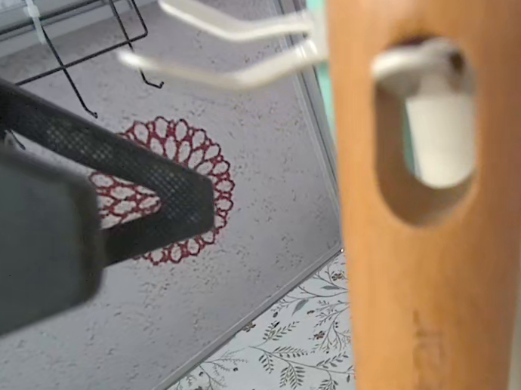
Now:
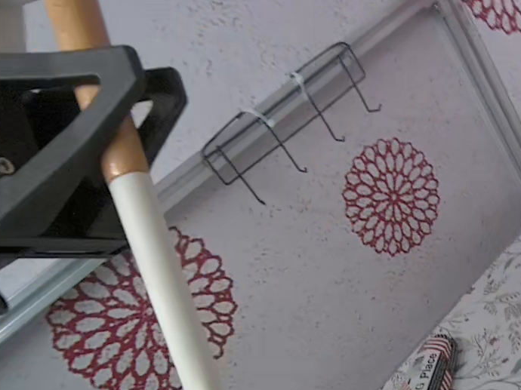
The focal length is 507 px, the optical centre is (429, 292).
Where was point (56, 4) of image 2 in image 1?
moved
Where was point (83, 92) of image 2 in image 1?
moved
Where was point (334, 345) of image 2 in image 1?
[47, 370]
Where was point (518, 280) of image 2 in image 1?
[306, 332]
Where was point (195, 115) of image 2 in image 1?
out of view
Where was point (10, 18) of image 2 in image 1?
out of view
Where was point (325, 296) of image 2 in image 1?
hidden
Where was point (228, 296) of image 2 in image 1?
out of view
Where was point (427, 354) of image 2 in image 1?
out of view
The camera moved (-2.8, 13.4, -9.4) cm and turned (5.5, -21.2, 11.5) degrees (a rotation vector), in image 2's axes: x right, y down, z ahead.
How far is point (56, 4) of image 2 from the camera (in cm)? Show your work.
Same point in image 1: it moved, so can't triangulate
Depth ≈ 18.7 cm
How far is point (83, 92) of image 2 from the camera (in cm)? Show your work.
Same point in image 1: it moved, so can't triangulate
Depth ≈ 18.7 cm
